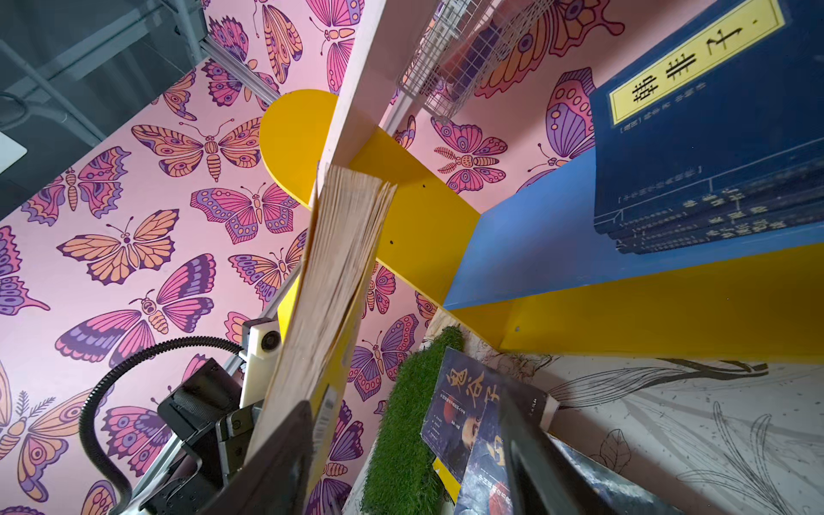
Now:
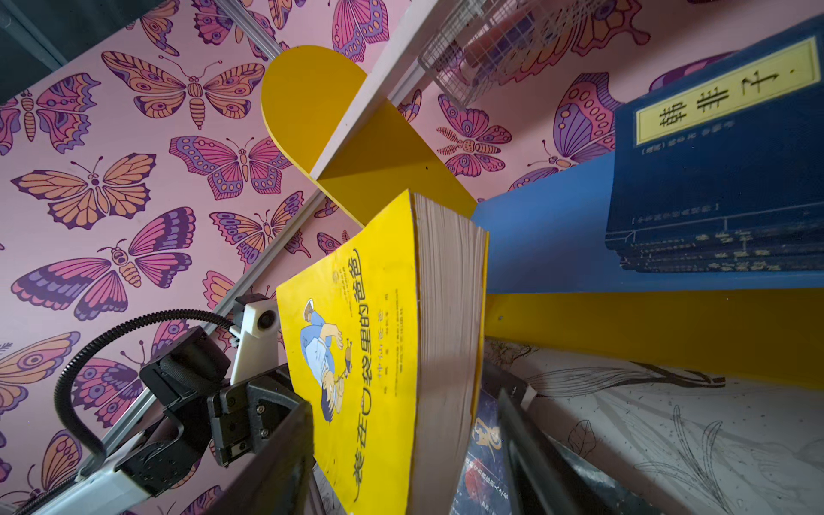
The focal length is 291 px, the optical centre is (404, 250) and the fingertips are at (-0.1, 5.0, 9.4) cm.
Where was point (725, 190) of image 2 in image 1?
[706, 151]
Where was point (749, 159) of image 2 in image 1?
[726, 115]
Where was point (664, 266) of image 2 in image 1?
[661, 242]
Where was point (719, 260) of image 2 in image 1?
[716, 226]
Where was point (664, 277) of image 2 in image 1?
[666, 255]
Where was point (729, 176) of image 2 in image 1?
[708, 136]
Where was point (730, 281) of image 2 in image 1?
[735, 248]
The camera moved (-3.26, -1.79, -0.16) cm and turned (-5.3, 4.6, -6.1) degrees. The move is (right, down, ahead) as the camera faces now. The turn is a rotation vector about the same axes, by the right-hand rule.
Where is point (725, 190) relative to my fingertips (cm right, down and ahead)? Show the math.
Same point in image 1: (706, 151)
Lens distortion: small
Without the rotation = (706, 151) rotated by (5.3, -4.6, 6.1) degrees = (678, 159)
Parallax in x = 678 - 725 = -47 px
Pixels from centre = 678 - 404 = 274 px
Depth = (focal length * move right - pixels from centre * move ahead) / parallax = (291 * (-3.26) - 274 * (-0.16)) / (-47) = (-948.66 - (-43.84)) / (-47) = -904.82 / (-47) = 19.3 cm
Right of the camera ≈ 21.4 cm
Down from the camera ≈ -3.8 cm
From the fingertips = (right, down, depth) - fingertips = (21.4, -3.8, 19.3) - (-0.1, 5.0, 9.4) = (21.5, -8.8, 9.9) cm
Between the fingers? no
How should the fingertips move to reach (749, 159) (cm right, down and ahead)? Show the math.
Same point in image 1: (726, 115)
Lens distortion: small
Without the rotation = (726, 115) rotated by (5.3, -4.6, 6.1) degrees = (702, 127)
Parallax in x = 702 - 749 = -47 px
Pixels from centre = 702 - 404 = 298 px
Depth = (focal length * move right - pixels from centre * move ahead) / parallax = (291 * (-3.26) - 298 * (-0.16)) / (-47) = (-948.66 - (-47.68)) / (-47) = -900.98 / (-47) = 19.2 cm
Right of the camera ≈ 22.9 cm
Down from the camera ≈ -5.7 cm
From the fingertips = (right, down, depth) - fingertips = (22.9, -5.7, 19.2) - (-0.1, 5.0, 9.4) = (23.0, -10.7, 9.8) cm
Between the fingers? no
